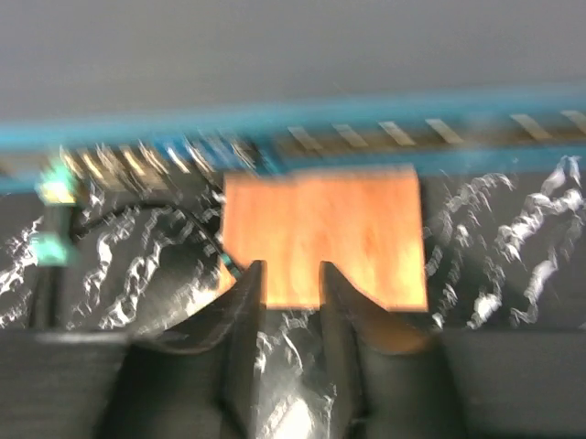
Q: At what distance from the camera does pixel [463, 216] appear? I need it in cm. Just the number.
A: 41
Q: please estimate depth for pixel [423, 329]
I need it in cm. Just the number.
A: 38
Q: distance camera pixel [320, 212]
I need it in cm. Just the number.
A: 41
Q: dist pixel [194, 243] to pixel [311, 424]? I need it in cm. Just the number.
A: 23
